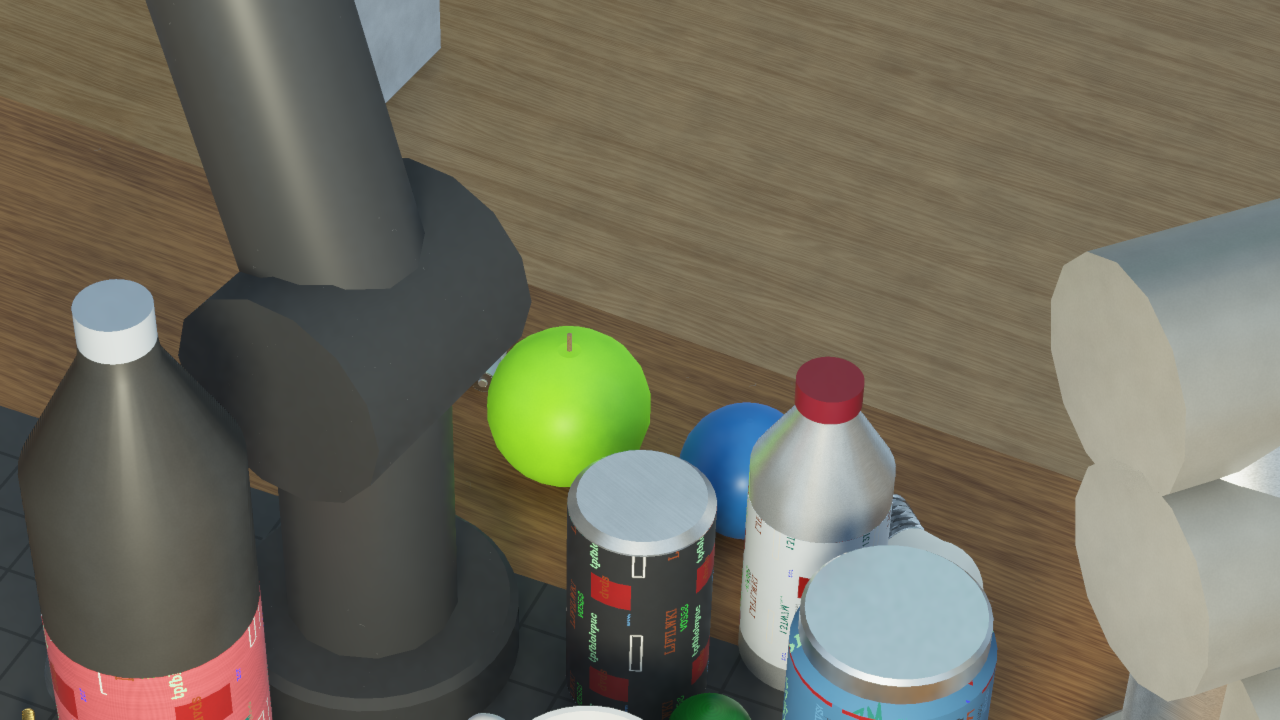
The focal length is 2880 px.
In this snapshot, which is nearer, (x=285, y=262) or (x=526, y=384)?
(x=285, y=262)

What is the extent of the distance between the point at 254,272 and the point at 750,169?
1689 mm

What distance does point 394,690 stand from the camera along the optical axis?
1.294 metres

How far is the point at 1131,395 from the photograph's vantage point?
1.095 m

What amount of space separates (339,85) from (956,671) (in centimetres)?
34.7

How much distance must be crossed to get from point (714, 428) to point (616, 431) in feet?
0.163

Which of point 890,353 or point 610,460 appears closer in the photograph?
point 610,460

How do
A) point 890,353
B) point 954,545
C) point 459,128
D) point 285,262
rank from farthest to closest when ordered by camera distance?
point 459,128 → point 890,353 → point 954,545 → point 285,262

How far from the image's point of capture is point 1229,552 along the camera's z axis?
1.085m

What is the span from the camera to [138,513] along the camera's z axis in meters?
1.083

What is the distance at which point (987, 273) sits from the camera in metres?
2.730

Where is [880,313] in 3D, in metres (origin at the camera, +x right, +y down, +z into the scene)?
(0.224, -0.043, 2.683)

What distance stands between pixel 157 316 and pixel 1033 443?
118.9cm

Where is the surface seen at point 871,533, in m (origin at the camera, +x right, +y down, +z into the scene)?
(0.103, 0.077, 1.285)

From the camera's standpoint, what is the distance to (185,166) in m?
1.634

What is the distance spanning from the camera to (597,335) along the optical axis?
142.6 cm

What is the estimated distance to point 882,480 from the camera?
50.24 inches
